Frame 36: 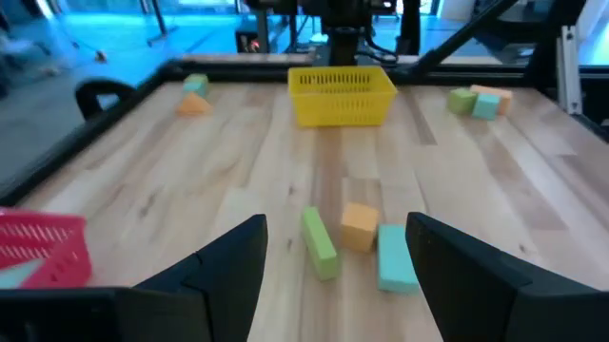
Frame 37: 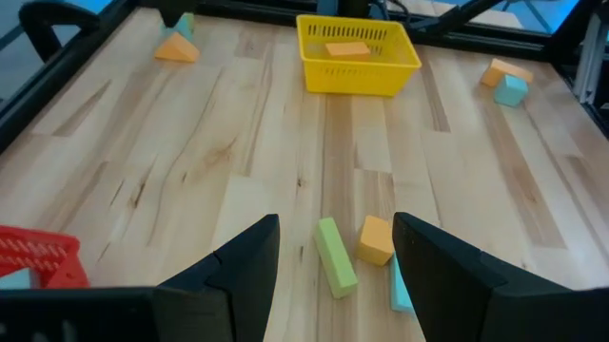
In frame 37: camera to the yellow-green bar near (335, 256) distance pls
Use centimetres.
24.9
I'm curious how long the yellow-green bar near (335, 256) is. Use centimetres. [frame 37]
6.4
